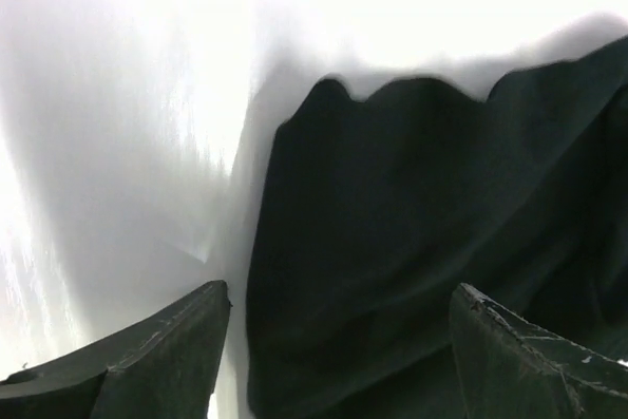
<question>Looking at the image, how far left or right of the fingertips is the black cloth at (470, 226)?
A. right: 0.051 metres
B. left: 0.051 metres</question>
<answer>A. right: 0.051 metres</answer>
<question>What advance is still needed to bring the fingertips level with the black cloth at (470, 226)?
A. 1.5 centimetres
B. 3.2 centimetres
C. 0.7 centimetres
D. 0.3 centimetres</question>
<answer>B. 3.2 centimetres</answer>
